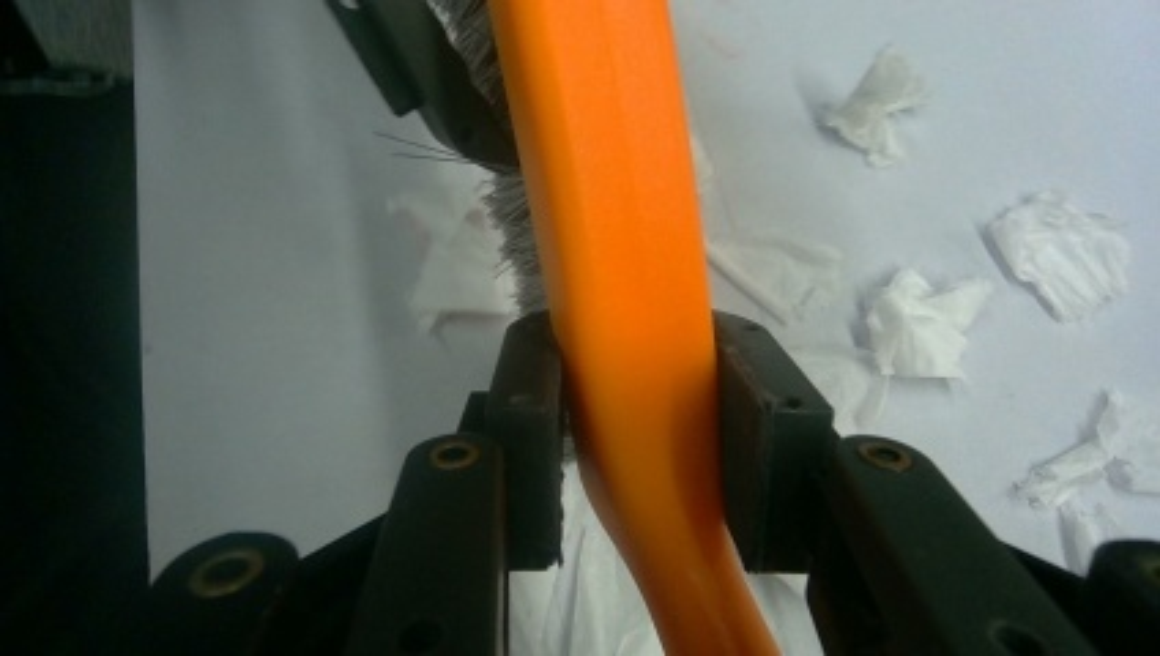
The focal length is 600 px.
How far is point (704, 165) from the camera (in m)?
0.228
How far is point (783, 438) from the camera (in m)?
0.073
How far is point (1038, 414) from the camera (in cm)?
21.6
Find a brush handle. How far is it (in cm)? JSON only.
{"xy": [586, 47], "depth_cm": 7.8}
